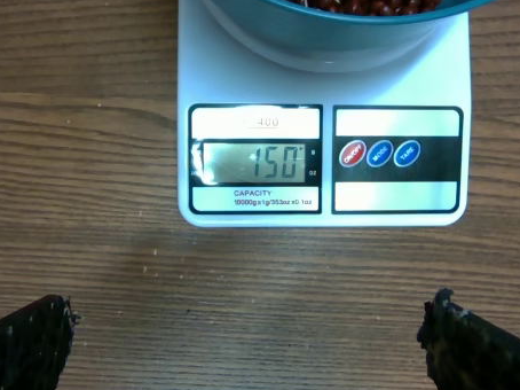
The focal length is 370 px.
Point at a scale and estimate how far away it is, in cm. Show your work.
Position in the image: (316, 149)
Edge pixels: (179, 103), (470, 106)
Apparent span = √((470 - 179)² + (106 - 103)²) = 291 px
Real span ≈ 15.1 cm
Depth = focal length · real span / apparent span = 370 · 15.1 / 291 = 19.2 cm
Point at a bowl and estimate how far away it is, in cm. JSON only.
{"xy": [314, 40], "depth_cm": 14.1}
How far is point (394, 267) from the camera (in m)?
0.209
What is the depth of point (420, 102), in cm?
19.2
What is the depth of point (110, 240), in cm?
20.4
